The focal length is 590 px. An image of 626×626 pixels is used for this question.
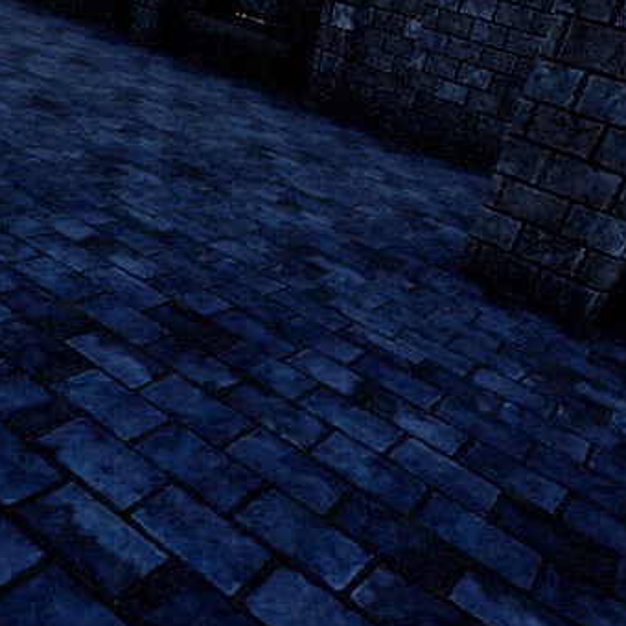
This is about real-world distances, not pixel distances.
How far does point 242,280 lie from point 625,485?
181 cm

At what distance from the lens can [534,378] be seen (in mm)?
2612

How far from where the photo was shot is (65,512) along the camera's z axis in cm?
140

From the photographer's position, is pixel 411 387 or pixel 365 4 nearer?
pixel 411 387

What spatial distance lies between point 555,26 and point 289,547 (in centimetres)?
279

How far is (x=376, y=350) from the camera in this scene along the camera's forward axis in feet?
8.22

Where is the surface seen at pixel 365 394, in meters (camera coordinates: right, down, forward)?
(0.20, 0.32, 2.18)

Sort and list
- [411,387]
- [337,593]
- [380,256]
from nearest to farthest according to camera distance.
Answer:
[337,593] < [411,387] < [380,256]

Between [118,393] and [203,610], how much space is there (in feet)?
2.73

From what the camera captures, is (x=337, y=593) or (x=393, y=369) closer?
(x=337, y=593)

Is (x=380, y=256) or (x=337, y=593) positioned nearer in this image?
(x=337, y=593)

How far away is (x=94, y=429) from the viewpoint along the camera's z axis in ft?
5.54

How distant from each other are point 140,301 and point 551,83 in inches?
89.2

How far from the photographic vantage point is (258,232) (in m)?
3.42

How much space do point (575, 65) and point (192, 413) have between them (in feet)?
8.24

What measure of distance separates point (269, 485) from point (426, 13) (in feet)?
20.5

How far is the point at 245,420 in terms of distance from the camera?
6.18 feet

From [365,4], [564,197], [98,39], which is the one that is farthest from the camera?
[98,39]

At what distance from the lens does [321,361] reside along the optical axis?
232 cm

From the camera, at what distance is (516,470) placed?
1968 millimetres

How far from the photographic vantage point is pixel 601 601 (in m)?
1.52

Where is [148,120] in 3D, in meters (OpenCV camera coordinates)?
(-1.34, -1.52, 5.10)

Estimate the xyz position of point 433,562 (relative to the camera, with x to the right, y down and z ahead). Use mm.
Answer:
(327, 679, 1513)
